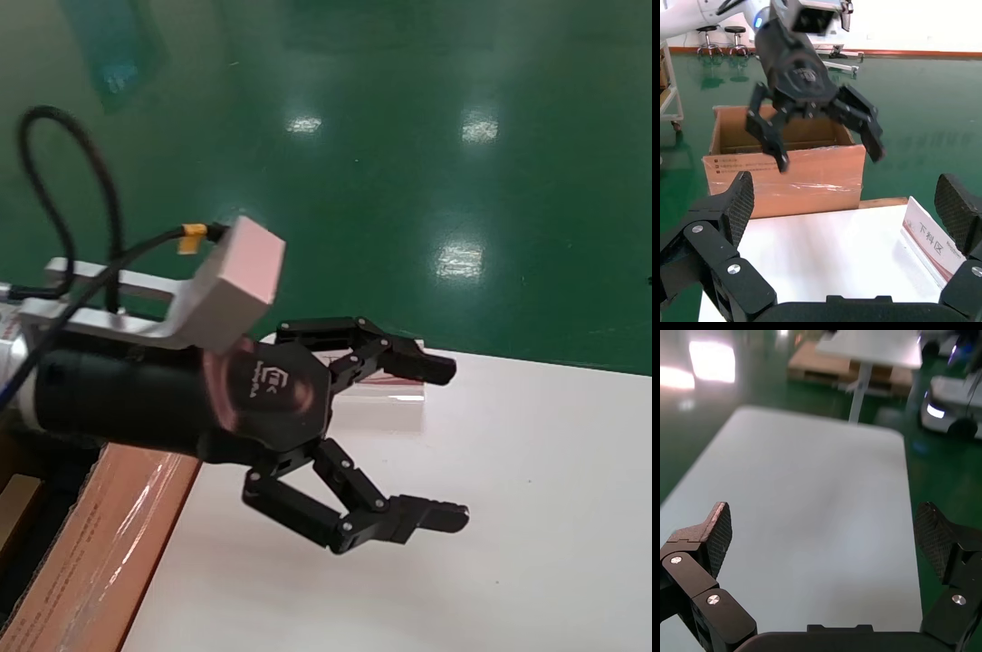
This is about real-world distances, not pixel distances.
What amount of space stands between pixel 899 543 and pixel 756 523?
1.019ft

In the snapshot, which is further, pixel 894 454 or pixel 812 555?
pixel 894 454

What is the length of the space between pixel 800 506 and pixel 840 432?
1.134 ft

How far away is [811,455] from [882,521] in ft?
0.862

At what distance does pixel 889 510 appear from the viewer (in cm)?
71.7

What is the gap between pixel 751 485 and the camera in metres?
0.673

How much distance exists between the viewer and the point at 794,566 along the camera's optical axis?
0.551 meters

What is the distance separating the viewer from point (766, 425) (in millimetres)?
853

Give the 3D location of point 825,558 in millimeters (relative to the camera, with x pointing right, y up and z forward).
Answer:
(9, -134, 580)

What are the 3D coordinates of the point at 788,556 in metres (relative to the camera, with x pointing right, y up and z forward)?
(-0.065, -0.129, 0.565)

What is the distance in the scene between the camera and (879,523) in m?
0.681

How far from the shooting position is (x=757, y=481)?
687mm

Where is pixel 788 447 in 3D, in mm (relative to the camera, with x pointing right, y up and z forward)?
(-90, 119, 803)

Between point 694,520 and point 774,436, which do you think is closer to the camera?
point 694,520

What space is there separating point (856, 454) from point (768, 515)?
34.5 cm

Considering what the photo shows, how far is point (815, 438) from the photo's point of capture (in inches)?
33.85

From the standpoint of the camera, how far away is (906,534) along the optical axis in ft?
2.207

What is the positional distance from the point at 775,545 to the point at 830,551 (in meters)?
0.111

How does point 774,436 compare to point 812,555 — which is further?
point 774,436

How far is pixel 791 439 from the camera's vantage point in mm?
835

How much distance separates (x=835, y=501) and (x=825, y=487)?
0.169 ft
